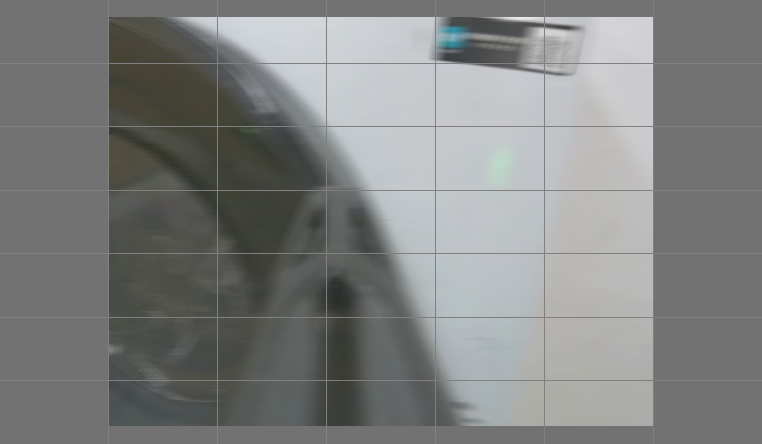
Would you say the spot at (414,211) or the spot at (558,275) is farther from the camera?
the spot at (558,275)
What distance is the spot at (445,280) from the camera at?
258mm
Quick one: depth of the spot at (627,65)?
660mm
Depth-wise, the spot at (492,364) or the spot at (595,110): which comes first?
the spot at (492,364)
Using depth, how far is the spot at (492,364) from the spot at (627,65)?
583mm
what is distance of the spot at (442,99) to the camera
229mm
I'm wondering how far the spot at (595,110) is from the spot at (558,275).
272mm
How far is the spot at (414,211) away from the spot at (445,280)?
43mm
